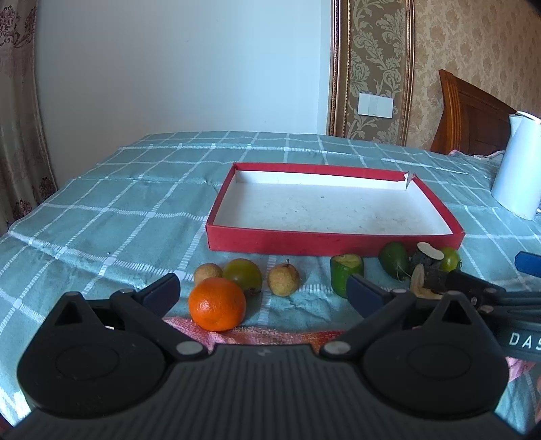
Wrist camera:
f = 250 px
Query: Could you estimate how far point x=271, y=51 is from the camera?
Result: Roughly 81.6 centimetres
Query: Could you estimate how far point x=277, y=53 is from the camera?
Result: Roughly 82.4 centimetres
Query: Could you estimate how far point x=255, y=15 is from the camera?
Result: Roughly 73.2 centimetres
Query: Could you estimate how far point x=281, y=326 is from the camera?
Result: Roughly 19.0 centimetres
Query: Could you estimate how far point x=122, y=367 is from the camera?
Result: Roughly 4.6 centimetres
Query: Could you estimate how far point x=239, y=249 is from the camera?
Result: Roughly 26.5 centimetres
